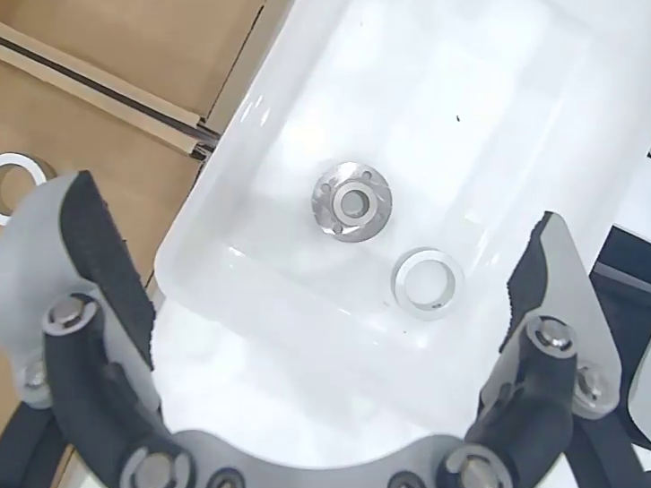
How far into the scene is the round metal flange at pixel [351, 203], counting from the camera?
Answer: 29.7 cm from the camera.
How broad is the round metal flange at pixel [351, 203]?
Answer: About 5.6 cm.
